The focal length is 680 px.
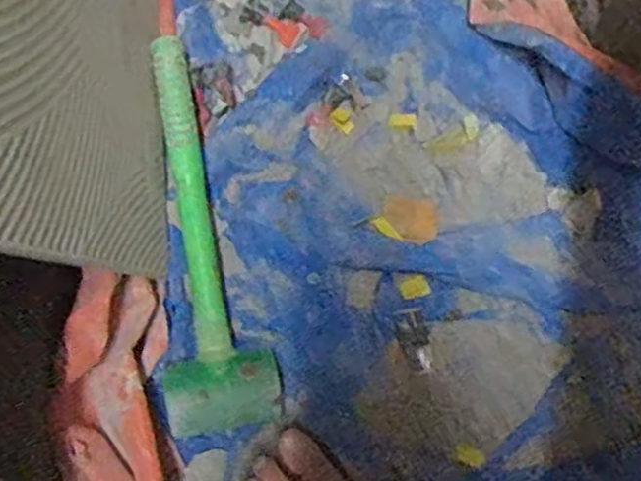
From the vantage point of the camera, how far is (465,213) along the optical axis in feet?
2.153

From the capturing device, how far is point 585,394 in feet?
2.055

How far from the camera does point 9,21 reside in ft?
1.280

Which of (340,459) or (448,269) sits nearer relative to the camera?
(340,459)

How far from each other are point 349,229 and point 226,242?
115mm

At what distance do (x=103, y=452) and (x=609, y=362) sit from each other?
17.67 inches

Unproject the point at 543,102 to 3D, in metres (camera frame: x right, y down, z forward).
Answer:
(0.210, -0.131, 0.657)

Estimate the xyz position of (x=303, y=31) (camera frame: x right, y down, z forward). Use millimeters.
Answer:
(-17, -208, 677)

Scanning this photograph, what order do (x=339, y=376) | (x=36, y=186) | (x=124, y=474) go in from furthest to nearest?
(x=339, y=376)
(x=124, y=474)
(x=36, y=186)

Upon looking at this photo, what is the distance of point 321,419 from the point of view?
1.930ft

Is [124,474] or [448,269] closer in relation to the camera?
[124,474]

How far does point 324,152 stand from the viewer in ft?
2.159

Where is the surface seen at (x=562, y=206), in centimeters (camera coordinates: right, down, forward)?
(22.8, -3.2, 65.7)

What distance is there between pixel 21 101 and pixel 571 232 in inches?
19.43

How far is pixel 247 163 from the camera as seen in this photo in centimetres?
64.9

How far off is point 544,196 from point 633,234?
0.279 feet

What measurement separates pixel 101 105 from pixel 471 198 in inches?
13.75

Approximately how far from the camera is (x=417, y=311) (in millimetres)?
631

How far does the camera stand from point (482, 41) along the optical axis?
0.676 m

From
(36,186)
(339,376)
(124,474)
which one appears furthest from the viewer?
(339,376)

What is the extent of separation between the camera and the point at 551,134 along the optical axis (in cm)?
65.9

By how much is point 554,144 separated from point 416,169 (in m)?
0.132

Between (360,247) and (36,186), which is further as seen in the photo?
(360,247)
